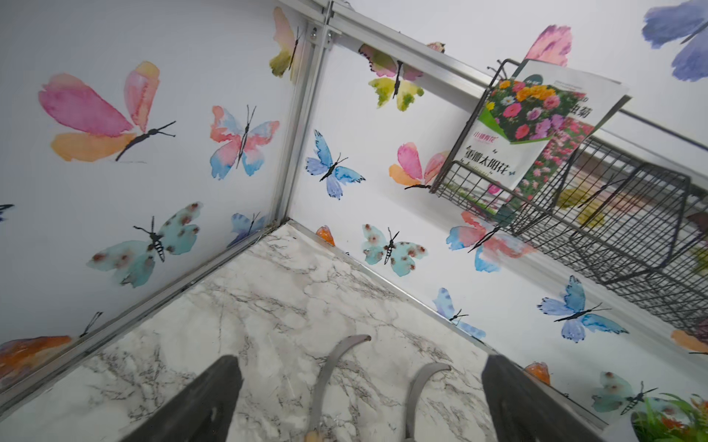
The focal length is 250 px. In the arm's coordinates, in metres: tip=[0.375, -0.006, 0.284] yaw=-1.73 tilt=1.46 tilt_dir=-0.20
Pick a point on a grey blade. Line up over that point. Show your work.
Grey blade: at (347, 343)
Going straight down, the gripper lands: below the picture
Offset right in the picture ~ 0.091 m
Offset up in the picture ~ 0.187 m
Picture right, in the arm's axes = (cos(yaw), sin(yaw)) = (cos(-1.73), sin(-1.73)) = (-0.159, -0.987)
Picture up, in the arm's axes = (-sin(yaw), cos(yaw)) = (0.987, -0.159)
Move = offset right * picture right + offset up * picture up = 0.091 * (-0.159, -0.987) + 0.187 * (0.987, -0.159) = (0.170, -0.120) m
Goal = tip + move = (0.375, -0.006) + (0.170, -0.120) = (0.545, -0.126) m
Distance to move = sqrt(0.170**2 + (-0.120)**2) = 0.208 m
Lined up to begin with (within 0.02 m)? 0.208 >= 0.02, so no
